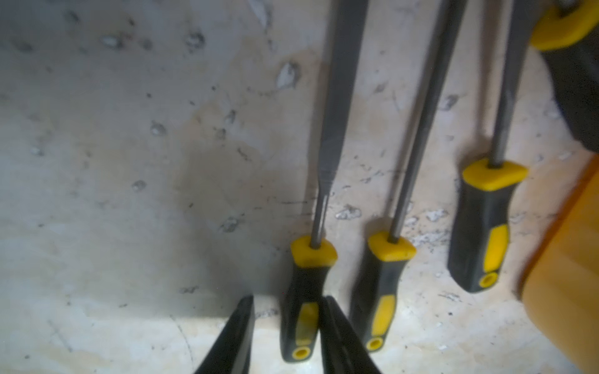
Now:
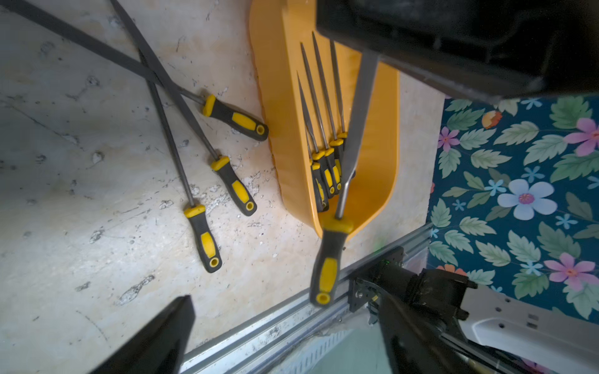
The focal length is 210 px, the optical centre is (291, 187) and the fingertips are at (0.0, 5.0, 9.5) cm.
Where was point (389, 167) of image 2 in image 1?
out of view
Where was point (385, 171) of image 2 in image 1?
out of view
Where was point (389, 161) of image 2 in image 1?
out of view
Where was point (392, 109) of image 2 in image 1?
out of view
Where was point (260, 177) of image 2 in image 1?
[518, 224]
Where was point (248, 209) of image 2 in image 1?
[481, 283]
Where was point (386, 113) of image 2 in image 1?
out of view
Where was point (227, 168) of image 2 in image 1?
[503, 194]
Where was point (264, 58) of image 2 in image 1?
out of view
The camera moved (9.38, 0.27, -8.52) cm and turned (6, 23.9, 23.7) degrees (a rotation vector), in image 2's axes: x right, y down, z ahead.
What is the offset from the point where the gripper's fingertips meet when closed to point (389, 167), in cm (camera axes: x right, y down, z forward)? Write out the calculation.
Match in image 1: out of view, so can't triangulate
Depth by eye: about 27.6 cm
Right of the camera = (x - centre x) * depth / focal length = (389 - 291) * 27.6 / 210 = 12.9 cm
Down from the camera = (y - centre y) * depth / focal length = (167 - 187) * 27.6 / 210 = -2.6 cm
From the fingertips = (right, down, depth) - fingertips = (12.9, -2.6, 27.6) - (0.0, 5.0, 9.5) = (12.9, -7.6, 18.1) cm
Between the fingers? no
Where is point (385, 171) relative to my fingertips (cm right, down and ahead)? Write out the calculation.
Match in image 1: out of view, so can't triangulate
Depth by eye: about 28.0 cm
Right of the camera = (x - centre x) * depth / focal length = (385 - 291) * 28.0 / 210 = 12.5 cm
Down from the camera = (y - centre y) * depth / focal length = (171 - 187) * 28.0 / 210 = -2.1 cm
From the fingertips = (right, down, depth) - fingertips = (12.5, -2.1, 28.0) - (0.0, 5.0, 9.5) = (12.5, -7.1, 18.5) cm
Between the fingers? no
